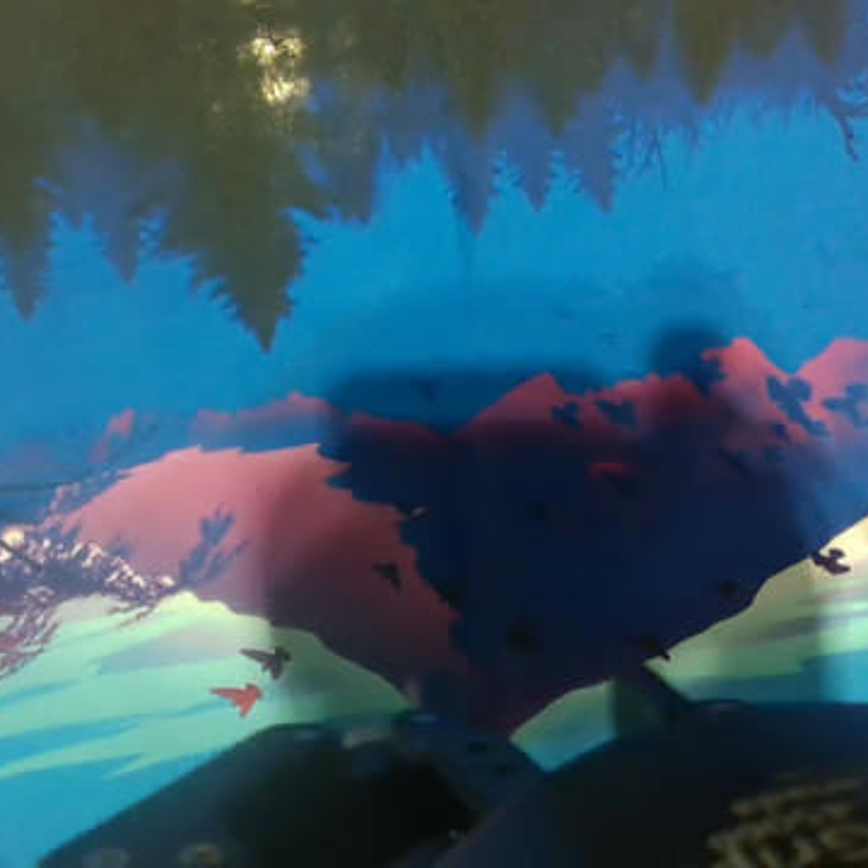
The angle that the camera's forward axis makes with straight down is 14°.
